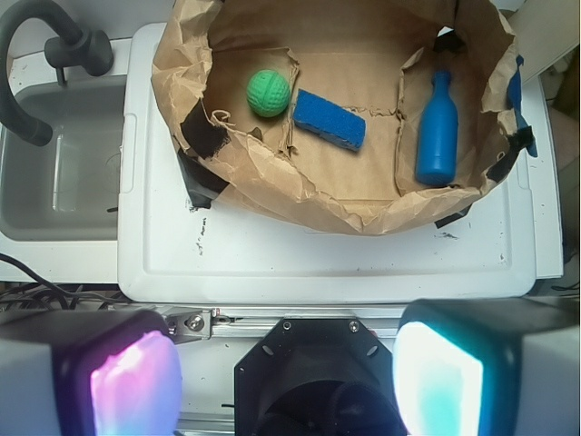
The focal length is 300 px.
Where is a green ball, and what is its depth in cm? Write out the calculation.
Location: (269, 93)
Edge pixels: (260, 115), (275, 71)
Span in the image = √((275 - 260)² + (115 - 71)²) = 46 px
Physical span ≈ 3.9 cm
Depth = focal length × physical span / span in the image = 300 × 3.9 / 46 = 25.4 cm
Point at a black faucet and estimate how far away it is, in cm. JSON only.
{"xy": [54, 45], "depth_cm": 28.0}
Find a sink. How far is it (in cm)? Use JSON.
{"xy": [54, 173], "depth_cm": 32.6}
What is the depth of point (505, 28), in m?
0.171
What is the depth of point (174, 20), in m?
0.194
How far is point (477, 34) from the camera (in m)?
0.214
